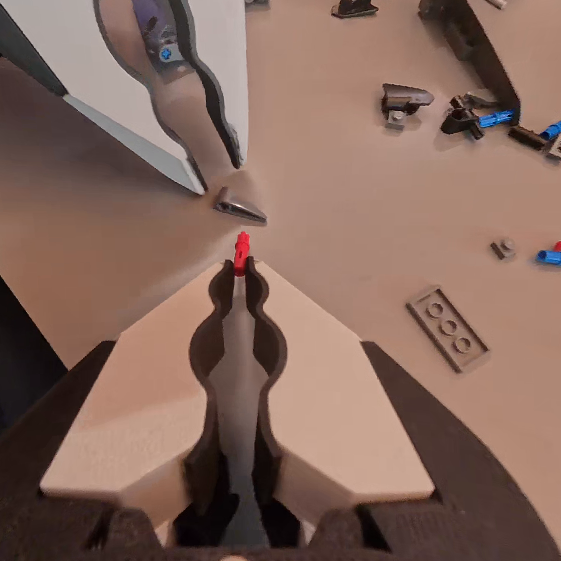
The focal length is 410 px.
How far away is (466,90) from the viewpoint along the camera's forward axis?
0.217 m

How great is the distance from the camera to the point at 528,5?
24.6cm

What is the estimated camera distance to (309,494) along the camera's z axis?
6.7 centimetres

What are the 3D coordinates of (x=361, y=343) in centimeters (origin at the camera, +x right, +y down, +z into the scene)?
(1.8, 1.5, 9.6)

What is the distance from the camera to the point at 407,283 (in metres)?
0.172

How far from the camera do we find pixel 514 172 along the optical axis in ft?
0.654

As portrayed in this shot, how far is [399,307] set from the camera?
0.167 metres

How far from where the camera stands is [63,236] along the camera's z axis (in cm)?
16.3

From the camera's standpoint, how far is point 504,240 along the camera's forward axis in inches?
6.99

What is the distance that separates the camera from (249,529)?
12.9 cm

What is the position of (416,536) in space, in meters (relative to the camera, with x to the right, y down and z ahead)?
(0.019, 0.037, 0.058)
